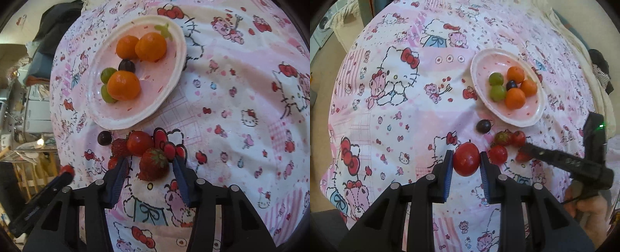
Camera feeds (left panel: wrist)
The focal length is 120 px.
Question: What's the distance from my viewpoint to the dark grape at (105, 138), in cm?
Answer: 18.1cm from the camera.

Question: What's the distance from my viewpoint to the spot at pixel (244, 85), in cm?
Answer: 8.0cm from the camera.

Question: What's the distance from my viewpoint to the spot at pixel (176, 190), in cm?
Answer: 11.1cm from the camera.

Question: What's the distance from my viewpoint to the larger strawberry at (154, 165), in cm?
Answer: 11.4cm from the camera.

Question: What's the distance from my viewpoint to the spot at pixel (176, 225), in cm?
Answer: 10.1cm from the camera.

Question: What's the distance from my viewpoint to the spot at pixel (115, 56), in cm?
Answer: 19.5cm from the camera.

